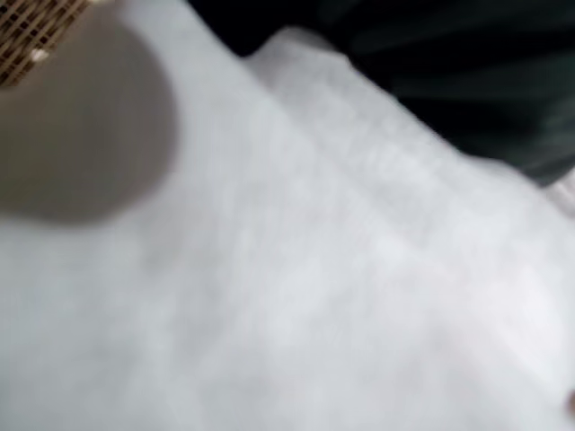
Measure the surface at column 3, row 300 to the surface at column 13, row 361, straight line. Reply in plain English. About 1.0 inches apart.
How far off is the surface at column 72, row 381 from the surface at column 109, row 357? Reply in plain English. 0.6 inches
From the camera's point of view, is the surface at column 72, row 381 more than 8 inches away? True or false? false
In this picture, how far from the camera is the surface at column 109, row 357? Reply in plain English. The surface at column 109, row 357 sits about 4.6 inches away.
